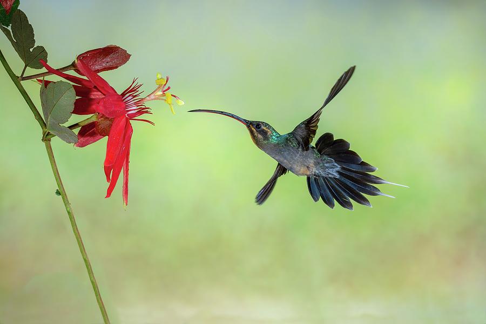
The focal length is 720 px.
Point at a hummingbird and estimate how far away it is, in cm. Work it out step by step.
Location: (315, 160)
Edge pixels: (189, 111), (393, 197)
Size in pixels = sqrt((393 - 189)**2 + (197 - 111)**2) = 221 px
Real size ~ 14.3 cm
Depth = focal length * real size / size in pixels = 720 * 14.3 / 221 = 46.6 cm
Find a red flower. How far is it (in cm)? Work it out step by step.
Location: (110, 117)
Edge pixels: (82, 59), (127, 202)
Size in pixels = sqrt((127 - 82)**2 + (202 - 59)**2) = 150 px
Real size ~ 8.3 cm
Depth = focal length * real size / size in pixels = 720 * 8.3 / 150 = 39.8 cm
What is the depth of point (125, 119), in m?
0.399
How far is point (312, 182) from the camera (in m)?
0.478
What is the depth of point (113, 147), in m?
0.385
